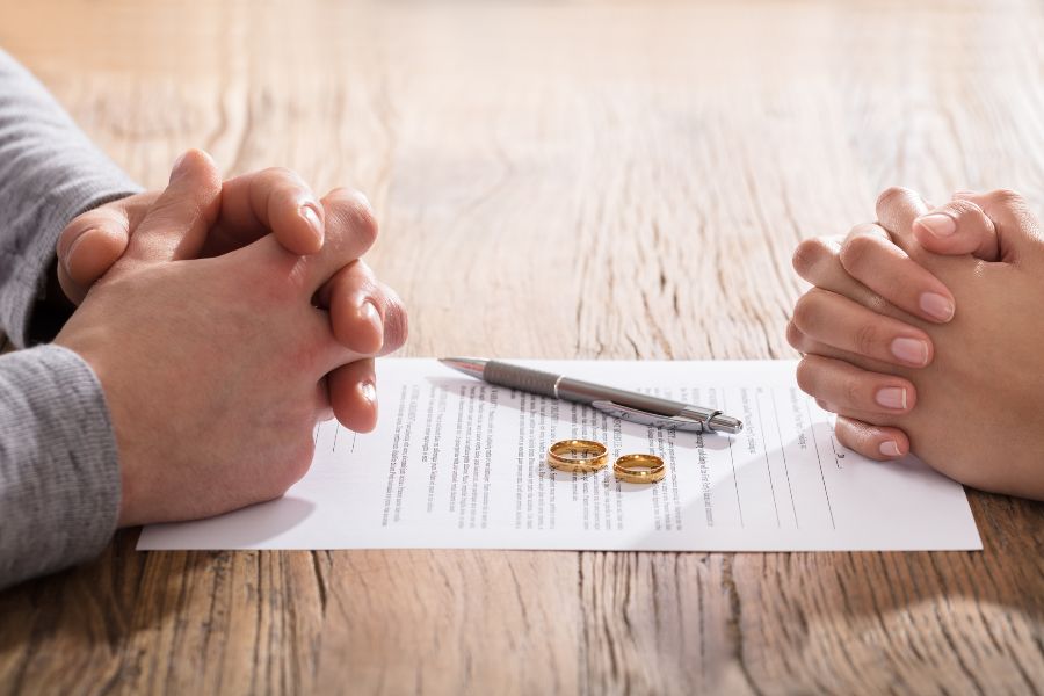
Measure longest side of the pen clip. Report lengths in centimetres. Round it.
5 cm, roughly.
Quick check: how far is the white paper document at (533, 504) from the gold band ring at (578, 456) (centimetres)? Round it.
~4 cm
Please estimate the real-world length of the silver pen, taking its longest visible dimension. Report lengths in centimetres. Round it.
Maybe 12 cm.
